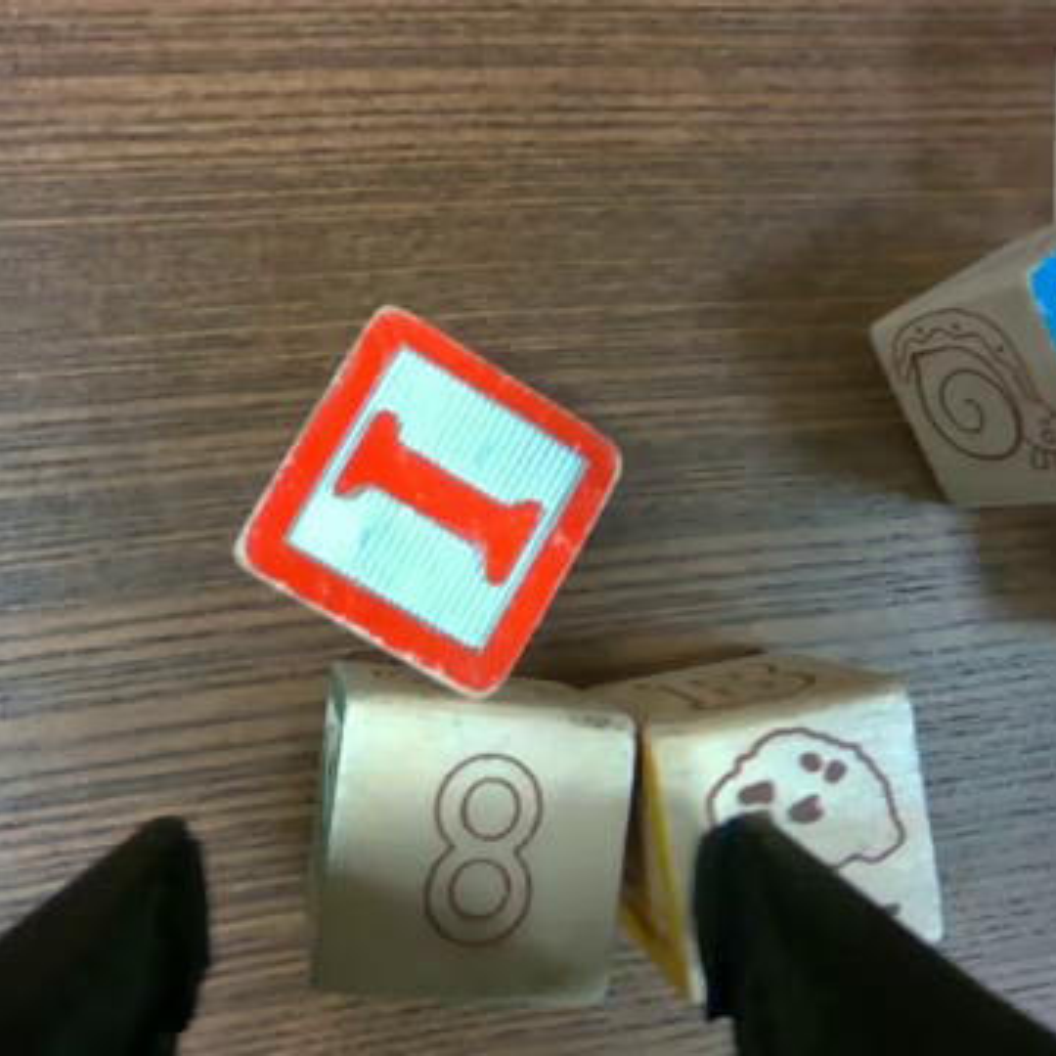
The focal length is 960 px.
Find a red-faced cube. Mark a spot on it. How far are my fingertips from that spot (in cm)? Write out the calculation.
Where the fingertips would meet: pixel (458, 867), depth ≈ 9.5 cm
Red-faced cube: pixel (441, 488), depth ≈ 9.5 cm
Forward = object depth - fingertip depth = 9.5 - 9.5 = 0.0 cm
Right of the fingertips ≈ -0.2 cm
Down from the fingertips ≈ -3.8 cm
Straight-line distance = √(forward² + right² + down²) = √(0.0² + (-0.2)² + (-3.8)²) = 3.8 cm
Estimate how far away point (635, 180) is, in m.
0.132
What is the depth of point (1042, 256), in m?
0.109
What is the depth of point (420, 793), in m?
0.095
